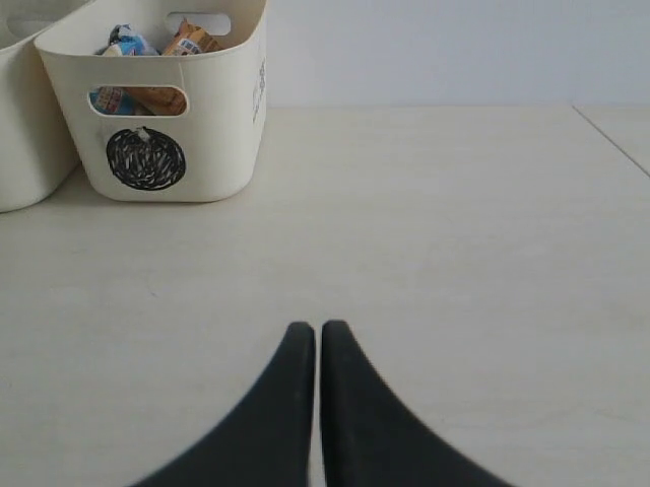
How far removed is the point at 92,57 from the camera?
1.247 ft

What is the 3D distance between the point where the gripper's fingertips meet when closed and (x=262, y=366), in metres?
0.214

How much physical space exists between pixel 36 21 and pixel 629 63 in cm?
71.8

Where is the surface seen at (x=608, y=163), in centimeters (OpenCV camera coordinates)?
(30.5, -6.2, 54.0)

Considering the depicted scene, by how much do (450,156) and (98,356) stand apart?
39.8 centimetres

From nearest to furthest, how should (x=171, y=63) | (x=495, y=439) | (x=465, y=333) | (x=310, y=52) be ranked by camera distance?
(x=495, y=439)
(x=465, y=333)
(x=171, y=63)
(x=310, y=52)

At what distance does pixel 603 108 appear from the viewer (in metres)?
0.665

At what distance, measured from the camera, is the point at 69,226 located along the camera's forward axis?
0.446 m

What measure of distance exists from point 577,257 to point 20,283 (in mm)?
439

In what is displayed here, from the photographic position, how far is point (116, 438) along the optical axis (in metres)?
0.283

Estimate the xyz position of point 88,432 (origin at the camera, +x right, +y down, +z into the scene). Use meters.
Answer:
(-0.133, 0.120, 0.286)

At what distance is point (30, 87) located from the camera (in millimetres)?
425

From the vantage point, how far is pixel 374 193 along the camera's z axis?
49.1cm

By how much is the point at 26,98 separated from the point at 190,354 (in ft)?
0.879

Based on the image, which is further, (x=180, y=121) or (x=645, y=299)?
(x=180, y=121)

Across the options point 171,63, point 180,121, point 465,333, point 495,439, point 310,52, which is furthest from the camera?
point 310,52

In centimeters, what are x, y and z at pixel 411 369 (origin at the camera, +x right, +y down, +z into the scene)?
(5.6, 9.4, 31.9)

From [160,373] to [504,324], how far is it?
0.762 feet

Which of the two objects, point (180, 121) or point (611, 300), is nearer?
point (611, 300)

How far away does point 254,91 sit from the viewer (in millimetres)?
480

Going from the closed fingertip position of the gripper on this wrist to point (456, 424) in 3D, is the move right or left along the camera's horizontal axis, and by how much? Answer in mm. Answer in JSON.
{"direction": "right", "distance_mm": 77}

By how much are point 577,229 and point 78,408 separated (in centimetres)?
40.6

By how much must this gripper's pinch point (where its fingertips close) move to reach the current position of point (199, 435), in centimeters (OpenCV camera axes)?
(-6.9, 8.9, 16.3)

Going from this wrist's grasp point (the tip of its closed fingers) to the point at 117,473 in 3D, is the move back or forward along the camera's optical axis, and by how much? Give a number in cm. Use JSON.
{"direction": "forward", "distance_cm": 14.7}

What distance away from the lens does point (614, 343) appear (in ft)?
1.104

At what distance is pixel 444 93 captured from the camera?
0.657 m

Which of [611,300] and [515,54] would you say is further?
[515,54]
